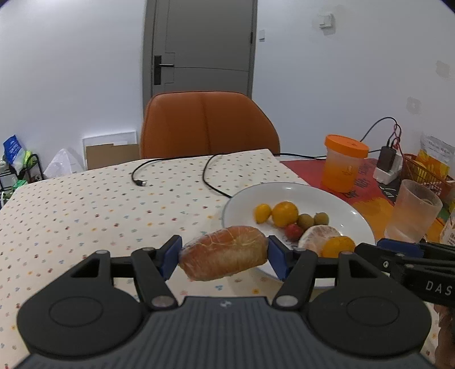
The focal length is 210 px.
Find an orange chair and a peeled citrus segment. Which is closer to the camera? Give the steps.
Orange chair: at (208, 125), depth ~ 65.8 cm
Peeled citrus segment: at (223, 256), depth ~ 13.0 cm
Compare the depths: 13.0 < 65.8
Closer to the camera: peeled citrus segment
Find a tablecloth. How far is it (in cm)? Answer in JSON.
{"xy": [85, 204], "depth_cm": 31.4}
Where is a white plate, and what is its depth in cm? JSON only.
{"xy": [335, 199], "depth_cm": 30.6}
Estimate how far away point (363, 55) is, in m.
0.623
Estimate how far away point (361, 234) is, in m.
0.243
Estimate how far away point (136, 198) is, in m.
0.341
